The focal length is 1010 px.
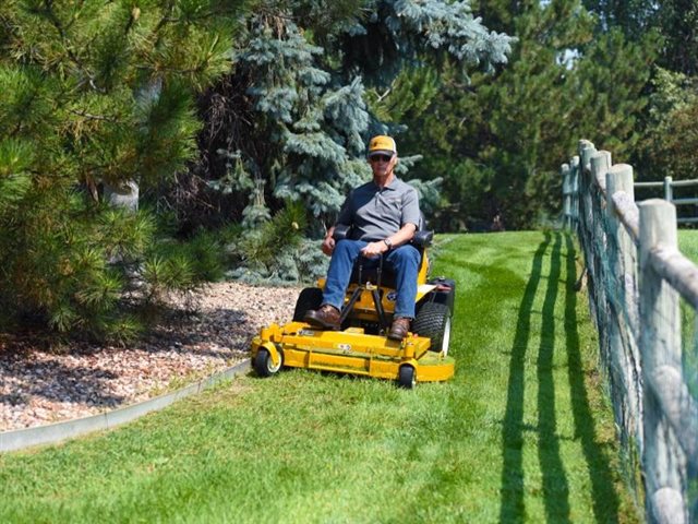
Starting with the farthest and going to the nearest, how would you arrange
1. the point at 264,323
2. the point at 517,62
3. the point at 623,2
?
the point at 623,2 > the point at 517,62 > the point at 264,323

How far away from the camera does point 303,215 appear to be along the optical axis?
6.96 meters

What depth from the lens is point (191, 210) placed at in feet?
36.5

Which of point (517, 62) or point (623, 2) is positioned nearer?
point (517, 62)

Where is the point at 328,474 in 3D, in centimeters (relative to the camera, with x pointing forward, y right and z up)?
(462, -9, -97)

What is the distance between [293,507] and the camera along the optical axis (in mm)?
4211

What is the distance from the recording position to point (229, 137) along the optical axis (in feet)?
35.2

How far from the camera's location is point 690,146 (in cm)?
2591

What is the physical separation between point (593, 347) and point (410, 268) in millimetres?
1777

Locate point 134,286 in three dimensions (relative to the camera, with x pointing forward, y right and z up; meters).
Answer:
(6.85, -1.45, -0.17)

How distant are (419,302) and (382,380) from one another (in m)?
0.86

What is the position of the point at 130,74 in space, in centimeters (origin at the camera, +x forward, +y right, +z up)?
(570, -123, 105)

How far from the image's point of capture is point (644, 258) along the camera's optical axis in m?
3.65

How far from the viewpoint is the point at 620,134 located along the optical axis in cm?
2556

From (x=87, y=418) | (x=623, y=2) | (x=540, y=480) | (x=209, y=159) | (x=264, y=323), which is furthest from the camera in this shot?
(x=623, y=2)

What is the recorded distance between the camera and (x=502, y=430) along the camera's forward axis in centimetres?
532

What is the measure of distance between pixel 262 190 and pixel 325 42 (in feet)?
5.68

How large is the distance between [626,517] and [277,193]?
6.68 metres

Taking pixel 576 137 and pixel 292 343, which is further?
pixel 576 137

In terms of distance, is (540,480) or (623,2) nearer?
(540,480)

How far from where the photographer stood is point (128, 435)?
17.3ft

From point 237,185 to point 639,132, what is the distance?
19651 millimetres

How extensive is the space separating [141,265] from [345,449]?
238 cm
